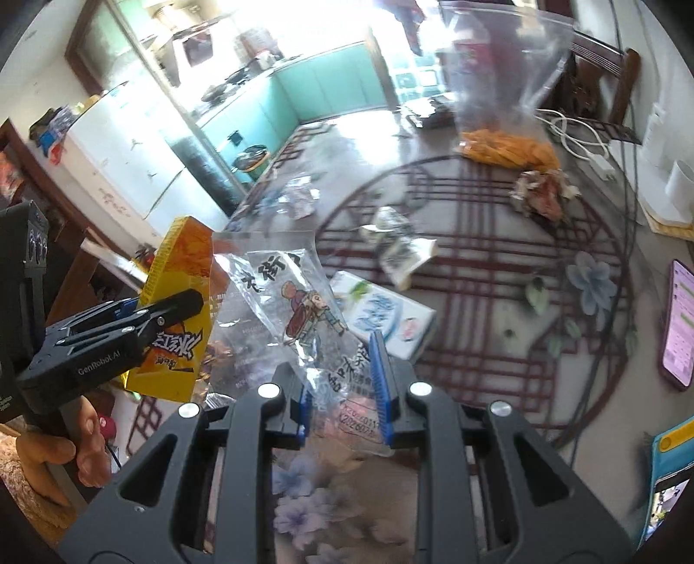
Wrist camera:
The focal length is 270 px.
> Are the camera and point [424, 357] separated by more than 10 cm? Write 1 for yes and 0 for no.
1
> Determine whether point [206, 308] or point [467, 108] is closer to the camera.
point [206, 308]
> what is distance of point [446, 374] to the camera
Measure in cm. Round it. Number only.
22
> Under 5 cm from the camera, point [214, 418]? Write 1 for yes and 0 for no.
0
